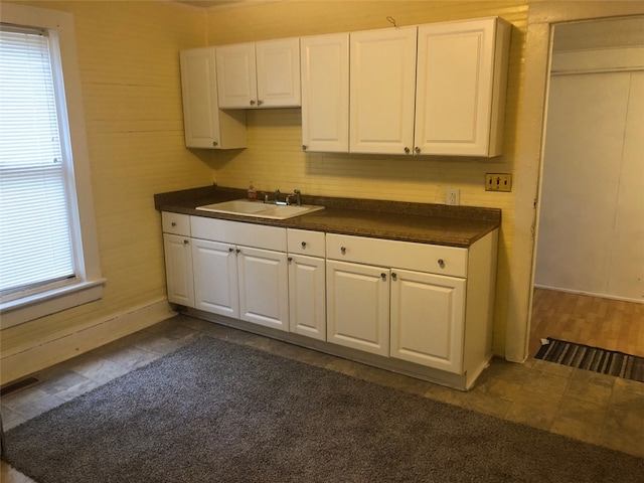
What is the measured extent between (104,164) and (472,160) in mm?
2400

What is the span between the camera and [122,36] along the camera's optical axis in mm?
3502

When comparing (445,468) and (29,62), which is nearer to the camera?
(445,468)

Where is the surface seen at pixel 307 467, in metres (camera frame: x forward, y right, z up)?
(2.27, -0.06, -0.99)

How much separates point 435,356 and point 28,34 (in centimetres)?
297

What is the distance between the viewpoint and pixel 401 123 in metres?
3.01

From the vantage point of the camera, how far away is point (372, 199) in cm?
353

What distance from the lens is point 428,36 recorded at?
2.82 meters

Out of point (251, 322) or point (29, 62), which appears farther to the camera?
point (251, 322)

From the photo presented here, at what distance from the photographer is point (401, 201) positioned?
341 centimetres

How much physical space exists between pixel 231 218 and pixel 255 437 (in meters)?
1.53

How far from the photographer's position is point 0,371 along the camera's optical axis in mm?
3049

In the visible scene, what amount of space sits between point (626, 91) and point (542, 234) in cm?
135

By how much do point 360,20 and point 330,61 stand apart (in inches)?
16.3

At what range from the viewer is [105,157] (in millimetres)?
3480

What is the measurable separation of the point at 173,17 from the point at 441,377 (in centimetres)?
315

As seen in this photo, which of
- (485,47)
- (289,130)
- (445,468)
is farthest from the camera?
(289,130)

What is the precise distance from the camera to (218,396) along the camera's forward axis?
285 centimetres

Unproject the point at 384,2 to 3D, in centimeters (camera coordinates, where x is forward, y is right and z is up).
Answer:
(324, 39, 149)

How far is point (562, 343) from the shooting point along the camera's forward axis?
355 cm

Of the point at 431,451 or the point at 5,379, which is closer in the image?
the point at 431,451

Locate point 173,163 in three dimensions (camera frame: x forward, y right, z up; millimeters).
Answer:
(3994, -1144, 601)

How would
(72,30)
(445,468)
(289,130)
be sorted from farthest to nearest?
(289,130)
(72,30)
(445,468)
